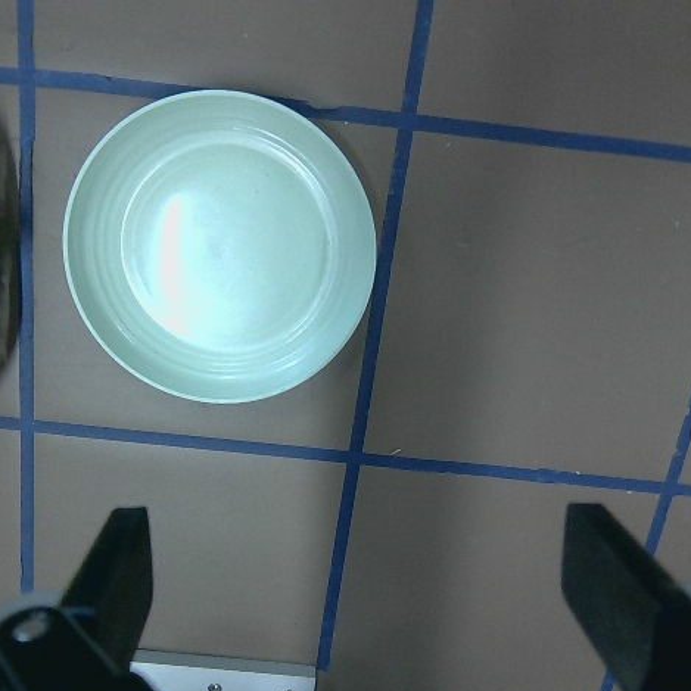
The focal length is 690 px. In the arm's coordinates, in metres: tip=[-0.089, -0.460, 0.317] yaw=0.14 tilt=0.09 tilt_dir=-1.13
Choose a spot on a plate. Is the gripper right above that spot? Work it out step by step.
Plate: at (221, 234)
Going straight down, the gripper lands at: (321, 278)
Error right in the image ≈ -0.065 m
Error up in the image ≈ 0.029 m
Image right, in the arm's axes = (cos(yaw), sin(yaw)) = (cos(0.14), sin(0.14)) = (0.990, 0.140)
Image up, in the arm's axes = (-sin(yaw), cos(yaw)) = (-0.140, 0.990)
Move = error right · image right + error up · image up = -0.065 · (0.990, 0.140) + 0.029 · (-0.140, 0.990) = (-0.068, 0.020) m
Goal = tip + move = (-0.089, -0.460) + (-0.068, 0.020) = (-0.157, -0.440) m
Length of the move = √((-0.068)² + 0.020²) = 0.071 m
Lined up (within 0.02 m)? 0.071 ≥ 0.02, so no
